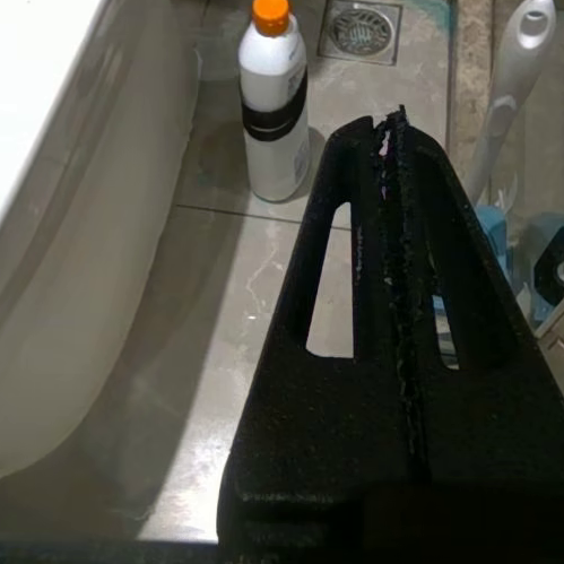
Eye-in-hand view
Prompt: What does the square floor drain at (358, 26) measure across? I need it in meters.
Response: About 0.100m.

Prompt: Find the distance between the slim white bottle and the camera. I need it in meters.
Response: About 0.636m.

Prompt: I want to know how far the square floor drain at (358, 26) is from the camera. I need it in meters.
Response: About 0.973m.

